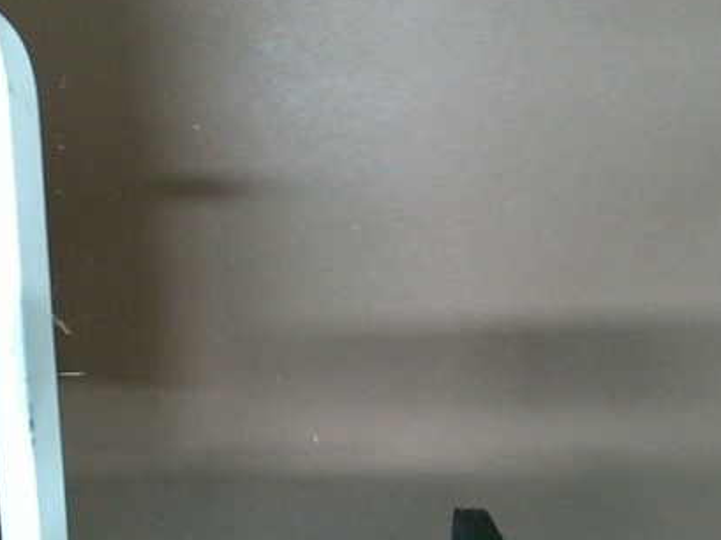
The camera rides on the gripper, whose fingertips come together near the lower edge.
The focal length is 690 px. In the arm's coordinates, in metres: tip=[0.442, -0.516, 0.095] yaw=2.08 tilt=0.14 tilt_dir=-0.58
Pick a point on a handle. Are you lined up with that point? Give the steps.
Handle: at (11, 277)
Where the gripper would land: (304, 381)
Offset right in the picture: about -0.031 m
Offset up in the picture: about 0.068 m
Picture right, in the arm's axes = (cos(yaw), sin(yaw)) = (cos(2.08), sin(2.08)) = (-0.487, 0.873)
Picture up, in the arm's axes = (-sin(yaw), cos(yaw)) = (-0.873, -0.487)
Move = offset right * picture right + offset up * picture up = -0.031 * (-0.487, 0.873) + 0.068 * (-0.873, -0.487) = (-0.044, -0.060) m
Target = tip + move = (0.442, -0.516) + (-0.044, -0.060) = (0.398, -0.576) m
Distance to move = sqrt((-0.044)^2 + (-0.060)^2) = 0.074 m
Lined up (within 0.02 m)? 0.074 >= 0.02, so no
